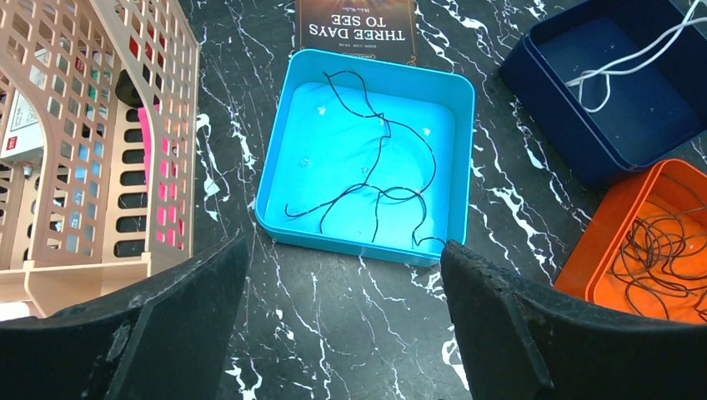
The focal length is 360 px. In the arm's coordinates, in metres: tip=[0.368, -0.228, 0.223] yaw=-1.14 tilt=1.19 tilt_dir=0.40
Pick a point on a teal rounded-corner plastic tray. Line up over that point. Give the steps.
Teal rounded-corner plastic tray: pixel (323, 150)
Going straight down, the gripper lands at: (327, 288)
Gap right in the picture ~ -0.007 m
Gap up in the picture ~ 0.142 m
Picture right, in the arm's axes = (cos(yaw), sin(yaw)) = (cos(-1.14), sin(-1.14)) = (0.418, -0.909)
Picture up, in the arm's axes = (-sin(yaw), cos(yaw)) = (0.909, 0.418)
Move = gap right * picture right + gap up * picture up = -0.007 * (0.418, -0.909) + 0.142 * (0.909, 0.418) = (0.126, 0.066) m
Target = tip + move = (0.368, -0.228) + (0.126, 0.066) = (0.494, -0.162) m
Distance to move = sqrt(0.126**2 + 0.066**2) = 0.142 m
Lined up already (within 0.02 m)? 0.142 >= 0.02, so no
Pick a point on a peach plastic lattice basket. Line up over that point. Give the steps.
Peach plastic lattice basket: pixel (97, 231)
Going straight down, the gripper lands at: (327, 288)
Gap right in the picture ~ -0.214 m
Gap up in the picture ~ 0.049 m
Picture right, in the arm's axes = (cos(yaw), sin(yaw)) = (cos(-1.14), sin(-1.14)) = (0.418, -0.909)
Picture up, in the arm's axes = (-sin(yaw), cos(yaw)) = (0.909, 0.418)
Move = gap right * picture right + gap up * picture up = -0.214 * (0.418, -0.909) + 0.049 * (0.909, 0.418) = (-0.045, 0.215) m
Target = tip + move = (0.368, -0.228) + (-0.045, 0.215) = (0.323, -0.013) m
Distance to move = sqrt((-0.045)**2 + 0.215**2) = 0.220 m
Lined up already (within 0.02 m)? 0.220 >= 0.02, so no
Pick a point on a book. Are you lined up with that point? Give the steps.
Book: pixel (364, 28)
Going straight down, the gripper lands at: (327, 288)
Gap right in the picture ~ 0.039 m
Gap up in the picture ~ 0.295 m
Picture right, in the arm's axes = (cos(yaw), sin(yaw)) = (cos(-1.14), sin(-1.14)) = (0.418, -0.909)
Picture up, in the arm's axes = (-sin(yaw), cos(yaw)) = (0.909, 0.418)
Move = gap right * picture right + gap up * picture up = 0.039 * (0.418, -0.909) + 0.295 * (0.909, 0.418) = (0.284, 0.088) m
Target = tip + move = (0.368, -0.228) + (0.284, 0.088) = (0.652, -0.140) m
Distance to move = sqrt(0.284**2 + 0.088**2) = 0.297 m
Lined up (within 0.02 m)? 0.297 >= 0.02, so no
